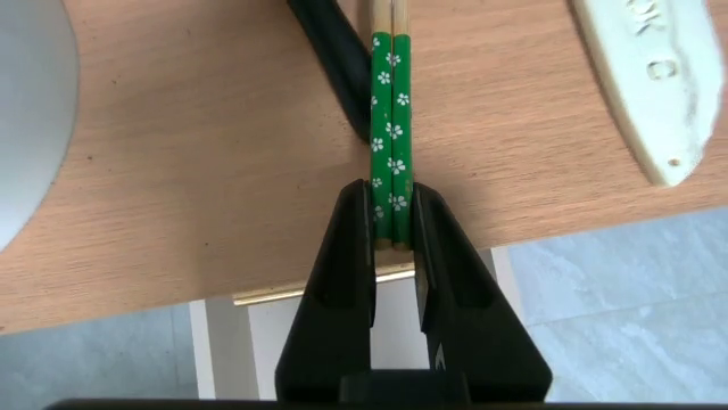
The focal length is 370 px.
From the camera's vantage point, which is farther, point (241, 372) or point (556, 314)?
point (556, 314)

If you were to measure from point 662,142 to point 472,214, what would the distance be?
84 mm

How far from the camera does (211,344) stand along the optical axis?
1.286ft

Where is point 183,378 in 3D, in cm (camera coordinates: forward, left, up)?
(87.2, 41.5, -40.8)

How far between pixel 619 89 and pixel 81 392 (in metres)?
1.163

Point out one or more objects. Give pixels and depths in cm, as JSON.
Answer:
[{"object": "white utensil", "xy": [643, 80], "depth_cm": 15.4}]

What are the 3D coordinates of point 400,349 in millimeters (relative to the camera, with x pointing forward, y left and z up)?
(519, -55, -201)

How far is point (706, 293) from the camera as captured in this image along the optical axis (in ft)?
2.824

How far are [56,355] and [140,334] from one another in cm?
21.1

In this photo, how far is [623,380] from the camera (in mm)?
852

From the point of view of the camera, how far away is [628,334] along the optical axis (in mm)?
856

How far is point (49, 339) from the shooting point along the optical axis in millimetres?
895

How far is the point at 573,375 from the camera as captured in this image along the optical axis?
852 millimetres

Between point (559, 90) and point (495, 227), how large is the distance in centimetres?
7.0

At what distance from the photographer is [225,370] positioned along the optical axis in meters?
0.418

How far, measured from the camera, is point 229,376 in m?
0.423

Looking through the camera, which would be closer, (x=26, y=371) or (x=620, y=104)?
(x=620, y=104)

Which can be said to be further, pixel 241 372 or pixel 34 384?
pixel 34 384
